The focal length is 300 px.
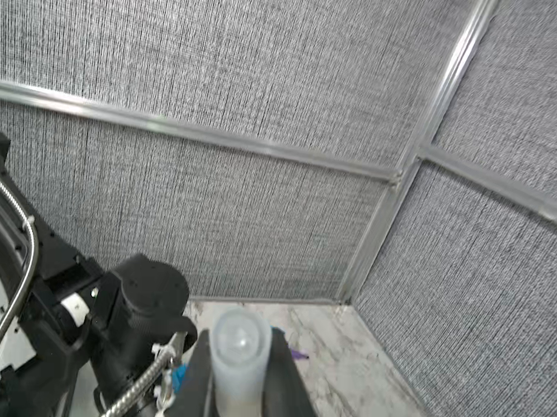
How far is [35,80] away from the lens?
49.0 centimetres

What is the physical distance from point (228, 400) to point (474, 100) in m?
0.857

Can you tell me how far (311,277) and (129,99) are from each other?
0.684m

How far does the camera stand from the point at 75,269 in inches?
11.47

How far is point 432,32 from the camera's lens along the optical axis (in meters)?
0.731

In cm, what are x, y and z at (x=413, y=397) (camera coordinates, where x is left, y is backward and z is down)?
(-29.4, -75.5, 38.8)

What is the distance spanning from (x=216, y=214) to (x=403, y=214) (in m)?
0.522

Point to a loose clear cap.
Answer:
[239,356]

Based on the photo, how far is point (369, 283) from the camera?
0.964 meters

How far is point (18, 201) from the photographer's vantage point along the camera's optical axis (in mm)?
282

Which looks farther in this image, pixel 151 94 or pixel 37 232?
pixel 151 94

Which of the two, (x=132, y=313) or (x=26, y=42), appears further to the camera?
(x=26, y=42)

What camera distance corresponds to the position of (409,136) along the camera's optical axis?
2.783ft

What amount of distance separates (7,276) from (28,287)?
1.63 inches

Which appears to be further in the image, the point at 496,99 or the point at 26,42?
the point at 496,99

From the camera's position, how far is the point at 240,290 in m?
0.875

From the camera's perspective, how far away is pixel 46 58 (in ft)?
1.578

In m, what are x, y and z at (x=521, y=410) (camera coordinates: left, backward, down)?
(-0.436, -0.640, 0.338)
